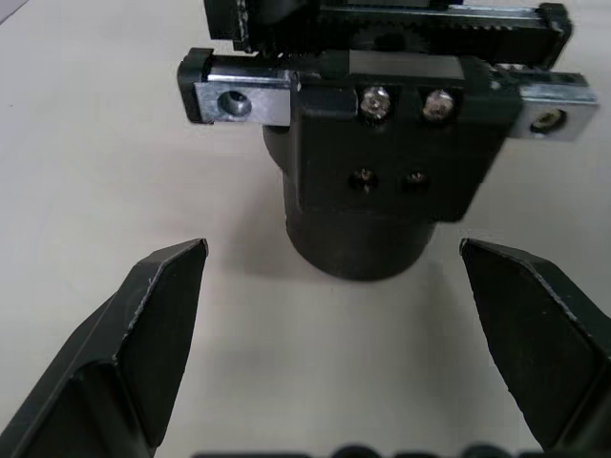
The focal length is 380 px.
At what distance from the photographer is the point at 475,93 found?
0.055m

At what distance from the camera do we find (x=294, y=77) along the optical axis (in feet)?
0.200

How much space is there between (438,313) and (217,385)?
62 millimetres

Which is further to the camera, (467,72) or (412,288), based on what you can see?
(412,288)

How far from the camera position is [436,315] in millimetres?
105

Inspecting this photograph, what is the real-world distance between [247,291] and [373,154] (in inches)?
2.46

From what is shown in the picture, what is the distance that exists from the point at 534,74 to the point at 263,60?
0.161ft

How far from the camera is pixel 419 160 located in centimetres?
6.2

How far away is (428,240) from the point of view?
113 mm

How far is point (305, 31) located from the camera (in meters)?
0.071

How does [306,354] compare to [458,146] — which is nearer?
[458,146]

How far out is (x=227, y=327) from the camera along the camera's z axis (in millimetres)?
100

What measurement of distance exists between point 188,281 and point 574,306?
7.6 centimetres

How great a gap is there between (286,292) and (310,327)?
0.013m

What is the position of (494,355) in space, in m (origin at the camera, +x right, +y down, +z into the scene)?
(0.042, 0.028, 0.081)

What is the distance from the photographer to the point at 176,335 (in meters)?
0.076

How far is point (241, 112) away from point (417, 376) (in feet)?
0.245

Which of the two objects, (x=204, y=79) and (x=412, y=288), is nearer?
(x=204, y=79)

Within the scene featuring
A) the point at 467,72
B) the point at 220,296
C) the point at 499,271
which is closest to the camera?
the point at 467,72

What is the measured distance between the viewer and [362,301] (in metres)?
0.109

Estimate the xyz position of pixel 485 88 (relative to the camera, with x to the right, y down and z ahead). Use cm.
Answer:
(2.7, -2.1, 5.6)

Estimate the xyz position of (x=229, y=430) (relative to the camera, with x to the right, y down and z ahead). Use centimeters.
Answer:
(-1.6, 4.4, 8.1)

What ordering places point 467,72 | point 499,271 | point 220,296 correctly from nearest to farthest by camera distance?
point 467,72 → point 499,271 → point 220,296
